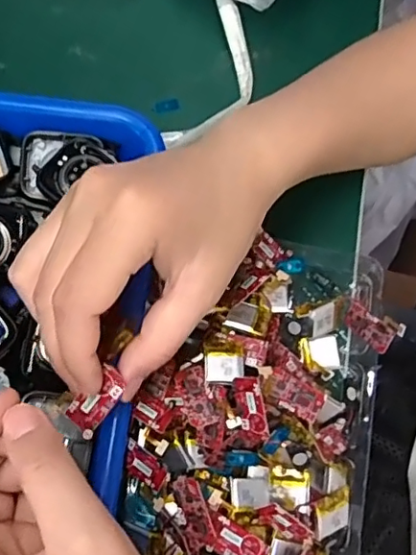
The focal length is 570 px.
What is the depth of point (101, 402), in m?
0.228
